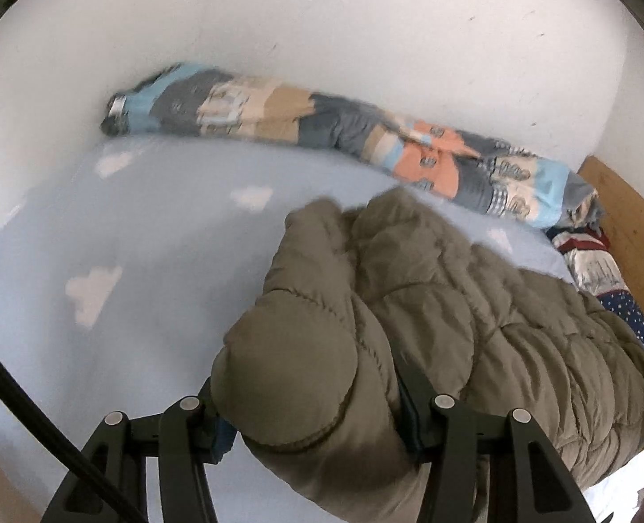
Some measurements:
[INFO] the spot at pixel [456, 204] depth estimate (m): 0.678
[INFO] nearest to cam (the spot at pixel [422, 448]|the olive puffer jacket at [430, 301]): spot at pixel [422, 448]
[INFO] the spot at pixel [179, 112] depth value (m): 0.604
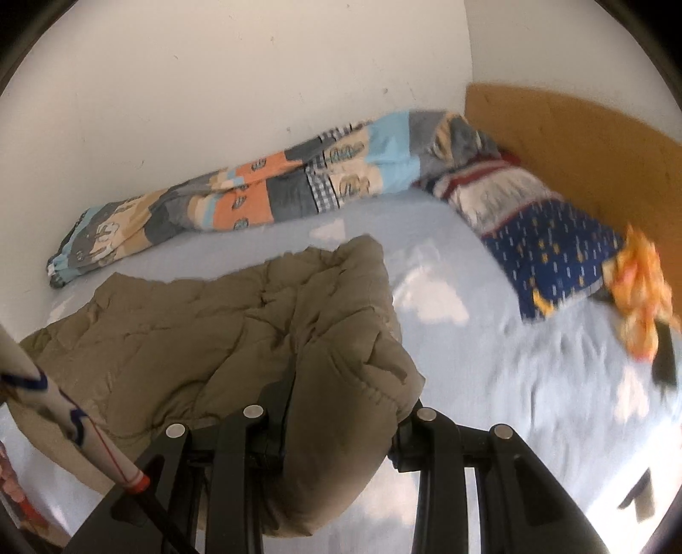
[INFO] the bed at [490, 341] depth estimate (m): 0.329
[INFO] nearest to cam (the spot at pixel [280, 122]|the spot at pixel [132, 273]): spot at pixel [132, 273]
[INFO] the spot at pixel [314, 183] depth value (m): 0.668
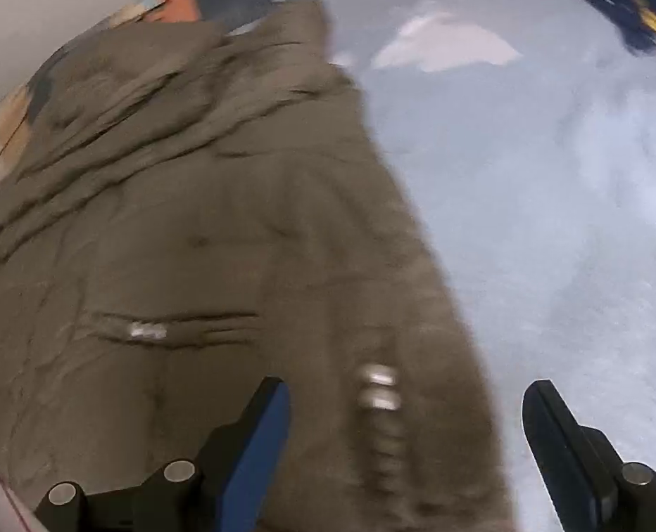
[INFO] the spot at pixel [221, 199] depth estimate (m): 0.250
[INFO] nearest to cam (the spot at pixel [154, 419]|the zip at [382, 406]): zip at [382, 406]
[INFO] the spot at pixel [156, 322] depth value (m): 0.214
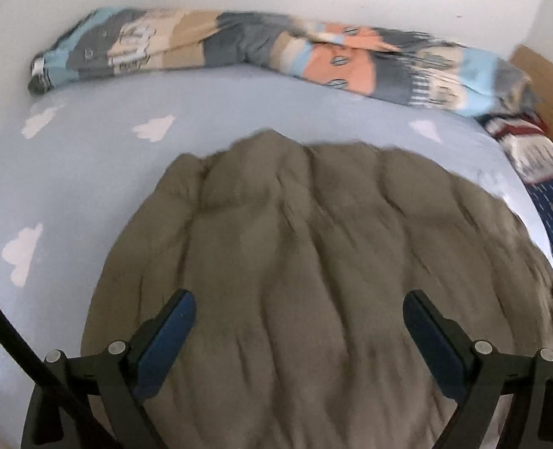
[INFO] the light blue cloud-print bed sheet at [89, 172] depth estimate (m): 0.332
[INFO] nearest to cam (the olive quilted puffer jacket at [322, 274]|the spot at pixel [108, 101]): olive quilted puffer jacket at [322, 274]
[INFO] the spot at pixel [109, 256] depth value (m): 0.178
